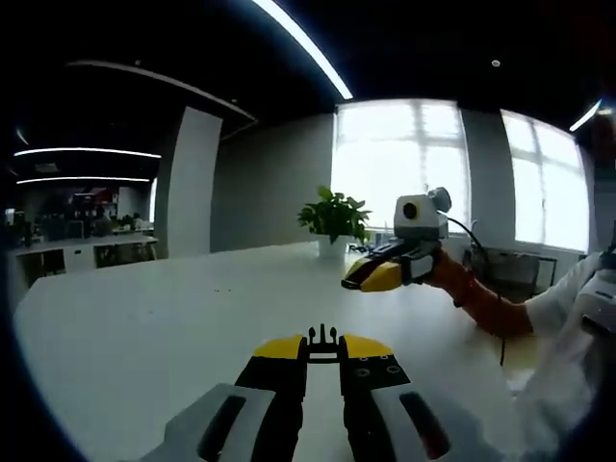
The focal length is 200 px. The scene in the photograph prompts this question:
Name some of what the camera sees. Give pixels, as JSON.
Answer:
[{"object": "white table", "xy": [144, 318]}]

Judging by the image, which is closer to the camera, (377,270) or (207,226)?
(377,270)

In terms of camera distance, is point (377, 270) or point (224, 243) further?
point (224, 243)

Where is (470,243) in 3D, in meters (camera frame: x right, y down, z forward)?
(1.681, 0.025, 1.779)

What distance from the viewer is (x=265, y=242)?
3019mm

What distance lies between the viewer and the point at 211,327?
0.29 metres

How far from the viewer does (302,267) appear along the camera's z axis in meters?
0.82

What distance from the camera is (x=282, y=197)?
2.85 metres

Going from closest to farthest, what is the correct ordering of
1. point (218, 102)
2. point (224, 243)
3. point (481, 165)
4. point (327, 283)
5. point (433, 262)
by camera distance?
point (433, 262) < point (327, 283) < point (481, 165) < point (218, 102) < point (224, 243)

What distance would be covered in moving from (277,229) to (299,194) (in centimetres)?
59.9

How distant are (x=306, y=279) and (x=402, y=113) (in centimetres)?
258.6

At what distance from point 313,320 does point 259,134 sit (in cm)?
345.9

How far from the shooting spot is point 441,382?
0.17 m

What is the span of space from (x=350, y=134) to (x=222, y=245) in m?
2.85

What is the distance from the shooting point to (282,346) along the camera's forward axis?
0.09m

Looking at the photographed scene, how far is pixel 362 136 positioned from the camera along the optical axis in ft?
7.82

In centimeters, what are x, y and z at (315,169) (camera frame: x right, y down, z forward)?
(-2.7, -96.5, 262.0)

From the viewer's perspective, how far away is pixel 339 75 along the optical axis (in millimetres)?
1654
